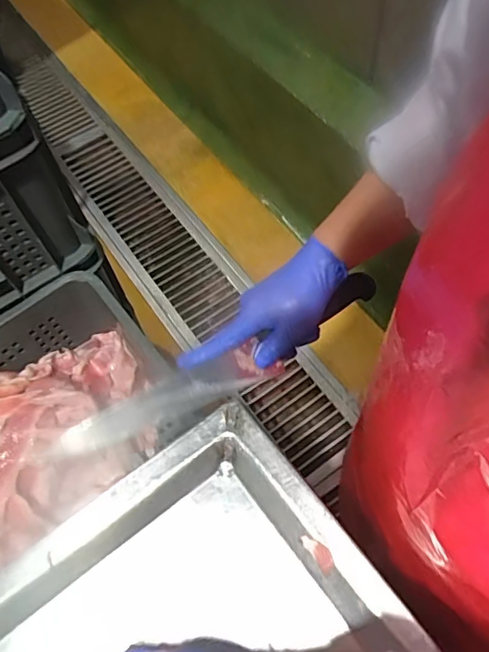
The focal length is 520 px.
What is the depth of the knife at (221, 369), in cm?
50.9
